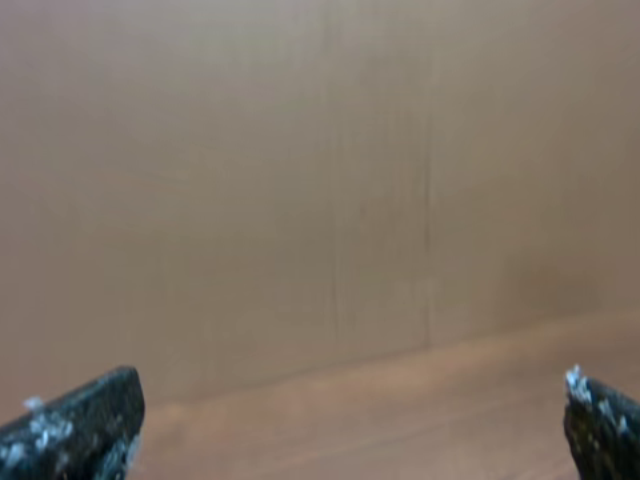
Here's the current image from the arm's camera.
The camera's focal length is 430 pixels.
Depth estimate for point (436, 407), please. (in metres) 0.548 m.
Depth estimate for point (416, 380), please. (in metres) 0.603 m.
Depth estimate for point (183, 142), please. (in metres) 0.531 m.
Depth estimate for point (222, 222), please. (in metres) 0.566 m.
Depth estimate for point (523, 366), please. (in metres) 0.605 m.
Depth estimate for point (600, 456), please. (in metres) 0.078 m.
